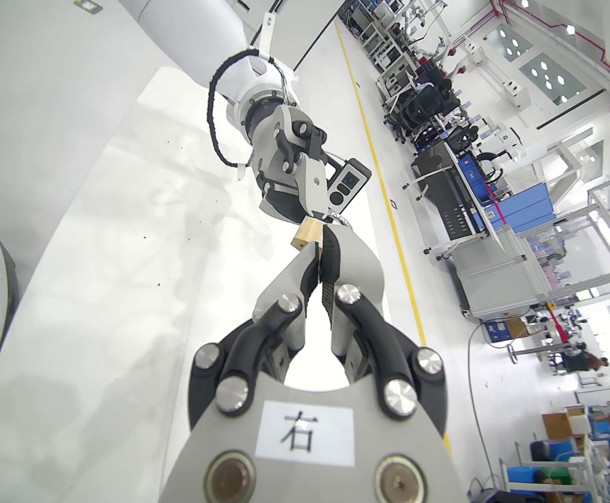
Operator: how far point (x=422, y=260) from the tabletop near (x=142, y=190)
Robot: About 251.0 centimetres
